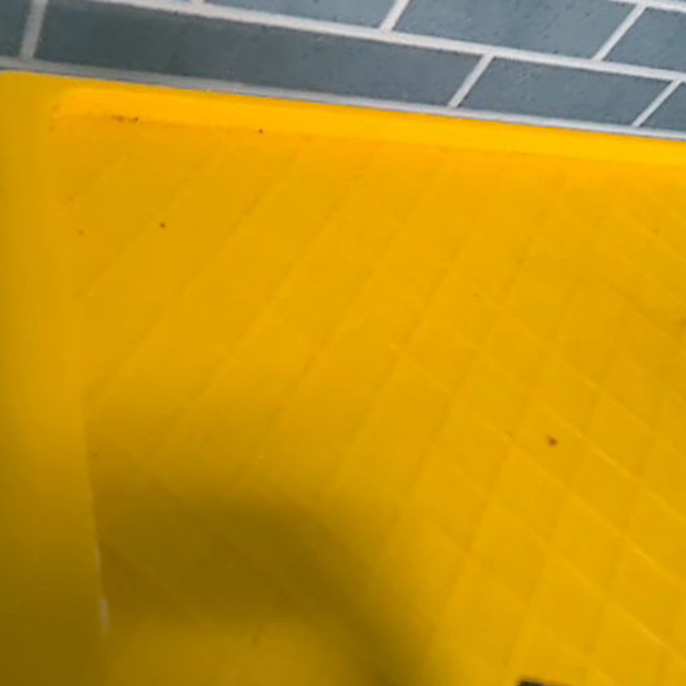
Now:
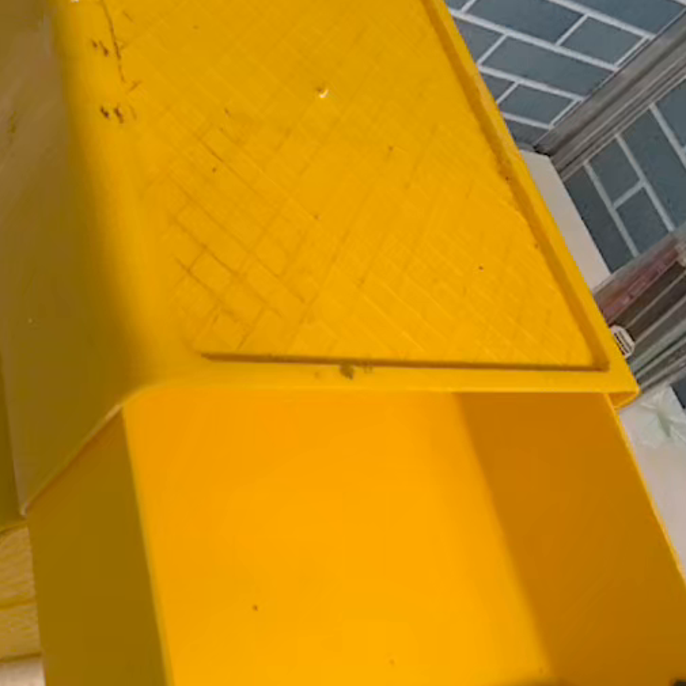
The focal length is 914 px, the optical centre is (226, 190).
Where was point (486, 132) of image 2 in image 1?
out of view
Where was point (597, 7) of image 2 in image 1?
out of view
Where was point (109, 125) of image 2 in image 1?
out of view
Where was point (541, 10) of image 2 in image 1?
out of view
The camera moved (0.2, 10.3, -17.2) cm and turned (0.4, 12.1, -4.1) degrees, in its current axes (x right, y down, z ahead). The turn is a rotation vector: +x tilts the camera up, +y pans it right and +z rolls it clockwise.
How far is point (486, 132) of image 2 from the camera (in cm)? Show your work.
Match in image 1: out of view, so can't triangulate
Depth by eye ≈ 34.0 cm
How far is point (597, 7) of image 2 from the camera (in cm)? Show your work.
Match in image 1: out of view, so can't triangulate
Depth by eye ≈ 80.0 cm
